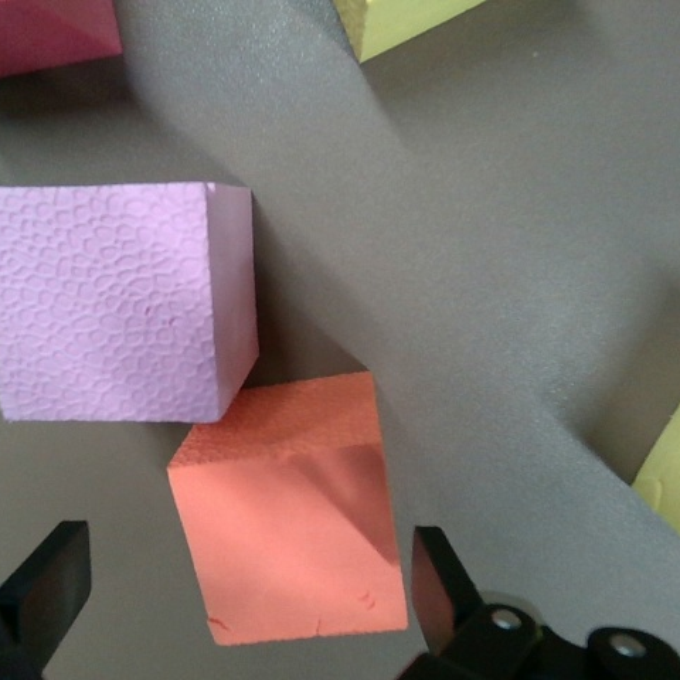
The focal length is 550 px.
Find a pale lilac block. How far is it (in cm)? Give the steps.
Pixel: (116, 289)
Endpoints: (109, 186), (115, 419)
Apparent size = √((115 - 109)² + (419 - 186)²) = 233 px
True size ≈ 5.8 cm
Depth = focal length × true size / apparent size = 550 × 5.8 / 233 = 13.7 cm
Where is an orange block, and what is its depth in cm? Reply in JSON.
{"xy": [279, 489], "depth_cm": 14.8}
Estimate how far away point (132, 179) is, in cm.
18.8
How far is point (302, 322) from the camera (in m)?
0.197
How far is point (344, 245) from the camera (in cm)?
18.8
